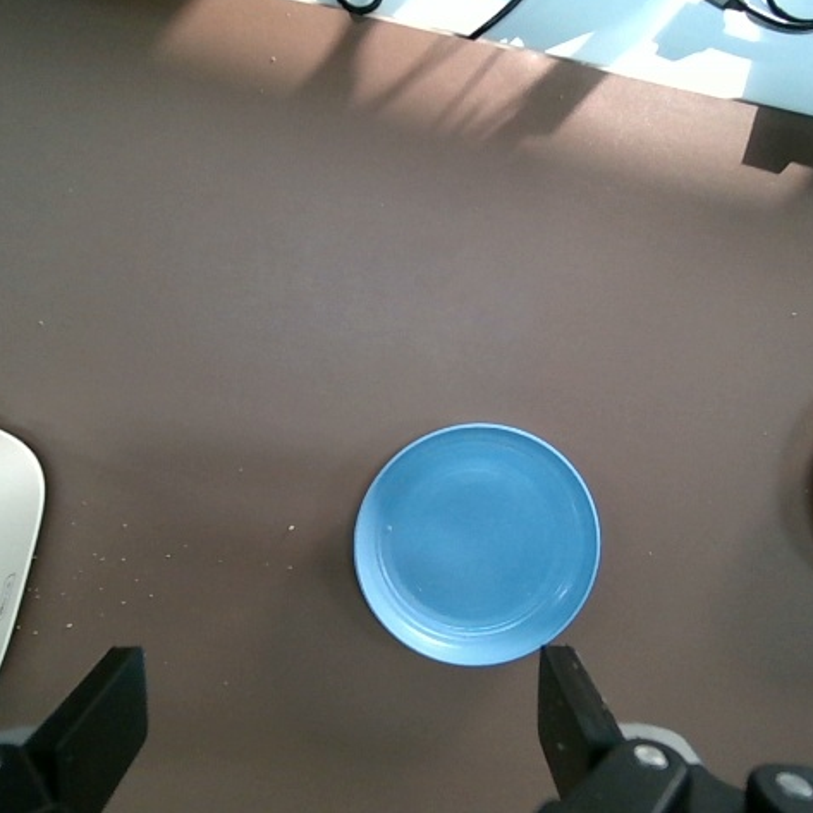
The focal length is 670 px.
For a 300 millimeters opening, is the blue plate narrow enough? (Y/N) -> Y
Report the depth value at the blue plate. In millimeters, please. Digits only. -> 553
